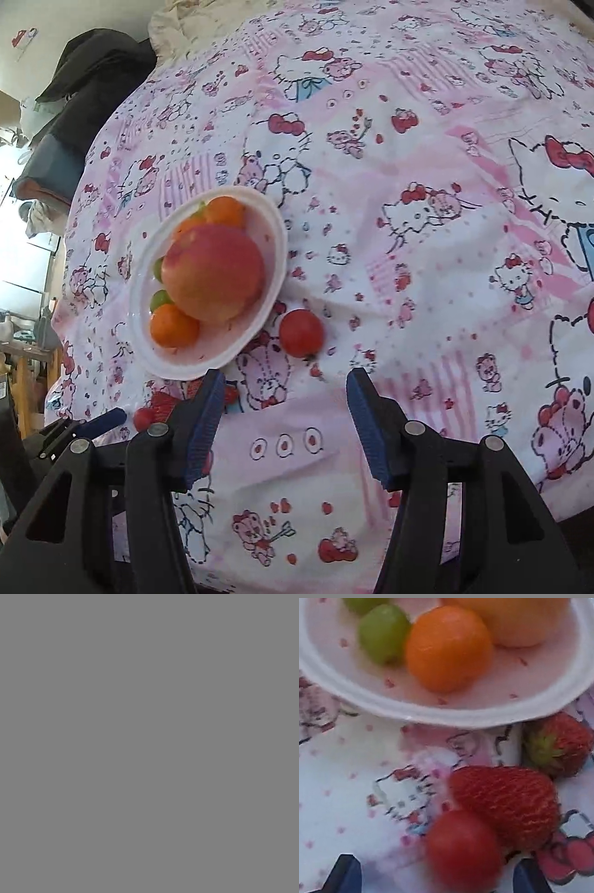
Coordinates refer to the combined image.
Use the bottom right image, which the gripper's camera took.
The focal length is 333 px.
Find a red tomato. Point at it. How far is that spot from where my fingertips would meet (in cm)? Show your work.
Where the fingertips would meet: at (434, 866), depth ~ 13.1 cm
Red tomato: at (464, 849), depth ~ 11.8 cm
Ahead = object depth - fingertip depth = 11.8 - 13.1 = -1.3 cm
Right of the fingertips ~ 1.1 cm
Down from the fingertips ~ -1.0 cm
Distance = sqrt(ahead**2 + right**2 + down**2) = sqrt((-1.3)**2 + 1.1**2 + (-1.0)**2) = 2.0 cm
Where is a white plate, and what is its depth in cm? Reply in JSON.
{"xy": [569, 693], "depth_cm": 15.1}
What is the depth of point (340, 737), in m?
0.161
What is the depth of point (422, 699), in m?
0.164
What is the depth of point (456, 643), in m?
0.141
